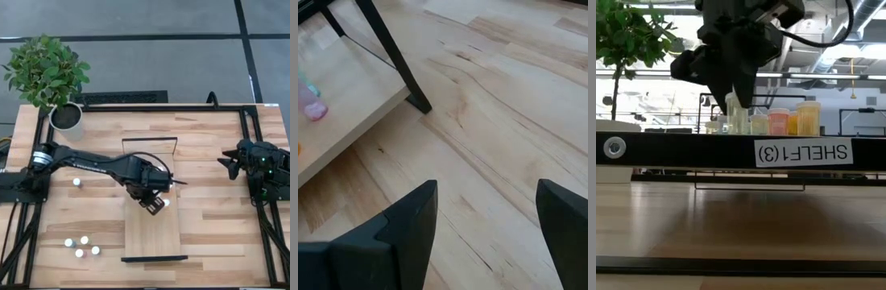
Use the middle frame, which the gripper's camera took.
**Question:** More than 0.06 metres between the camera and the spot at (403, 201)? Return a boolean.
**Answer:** true

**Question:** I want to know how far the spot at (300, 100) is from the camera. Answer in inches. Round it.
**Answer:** roughly 11 inches

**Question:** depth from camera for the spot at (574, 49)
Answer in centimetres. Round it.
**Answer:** roughly 27 centimetres

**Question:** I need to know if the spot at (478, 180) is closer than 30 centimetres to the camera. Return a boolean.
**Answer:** true

